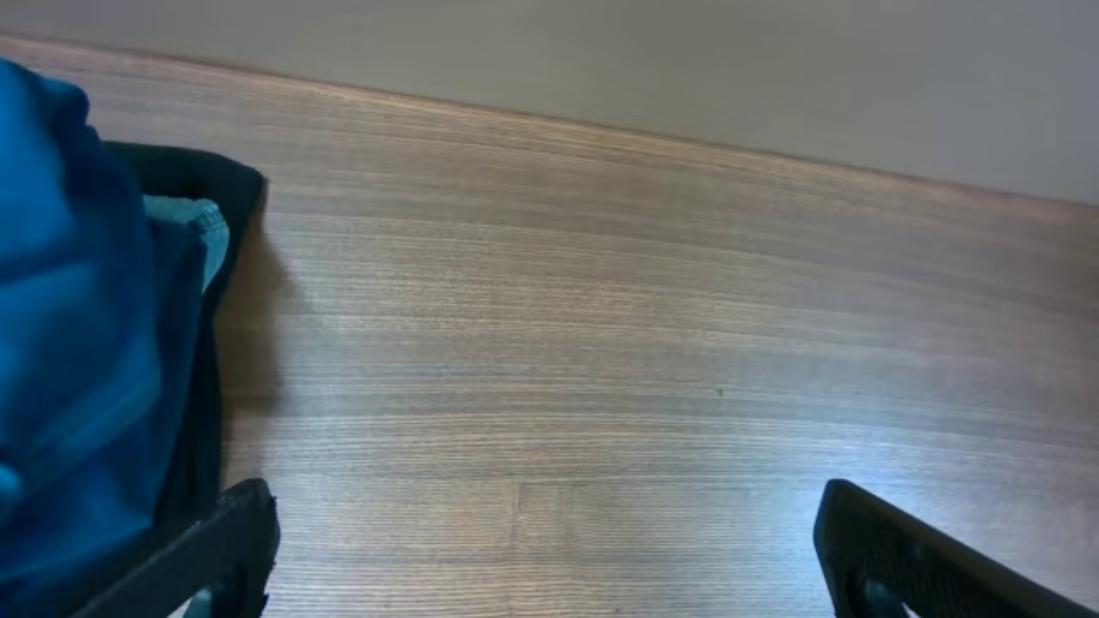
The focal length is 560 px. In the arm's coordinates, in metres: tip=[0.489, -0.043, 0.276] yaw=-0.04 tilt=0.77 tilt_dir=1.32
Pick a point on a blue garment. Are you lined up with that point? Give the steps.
Blue garment: at (100, 268)
Spot straight below the gripper: (459, 484)
Error right in the picture ≈ -0.171 m
Error up in the picture ≈ 0.091 m
Picture right, in the arm's axes = (cos(yaw), sin(yaw)) = (cos(-0.04), sin(-0.04)) = (0.999, -0.040)
Picture up, in the arm's axes = (-sin(yaw), cos(yaw)) = (0.040, 0.999)
Move = error right × picture right + error up × picture up = -0.171 × (0.999, -0.040) + 0.091 × (0.040, 0.999) = (-0.167, 0.098) m
Target = tip + move = (0.489, -0.043) + (-0.167, 0.098) = (0.322, 0.055) m
Distance to move = √((-0.167)² + 0.098²) = 0.194 m
Lined up (within 0.02 m)? 0.194 ≥ 0.02, so no
